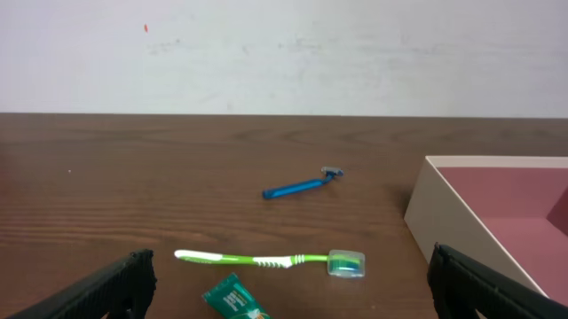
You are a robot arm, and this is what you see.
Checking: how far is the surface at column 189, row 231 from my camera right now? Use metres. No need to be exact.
0.33 metres
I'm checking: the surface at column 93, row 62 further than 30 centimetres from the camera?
yes
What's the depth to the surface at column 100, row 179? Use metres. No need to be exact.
0.40 metres
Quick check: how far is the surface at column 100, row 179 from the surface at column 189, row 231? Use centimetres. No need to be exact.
18 centimetres
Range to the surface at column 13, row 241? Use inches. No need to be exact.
12 inches
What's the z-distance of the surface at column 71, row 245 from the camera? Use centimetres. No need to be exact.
30 centimetres
